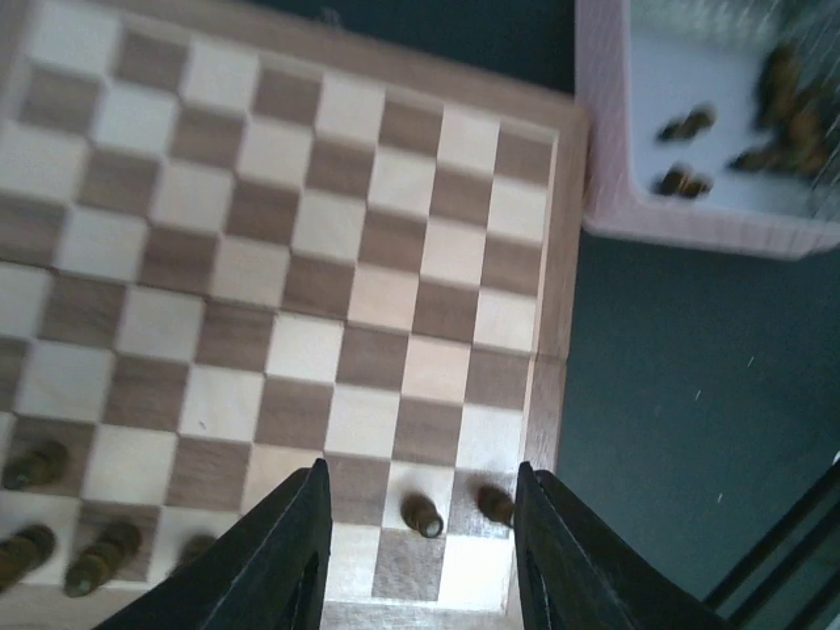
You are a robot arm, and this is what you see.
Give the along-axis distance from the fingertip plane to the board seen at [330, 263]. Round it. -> 15 centimetres or so.
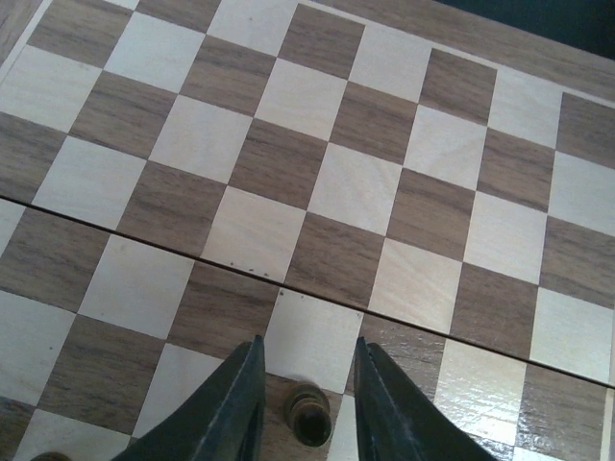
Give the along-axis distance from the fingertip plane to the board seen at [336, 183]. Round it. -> 6 centimetres or so.
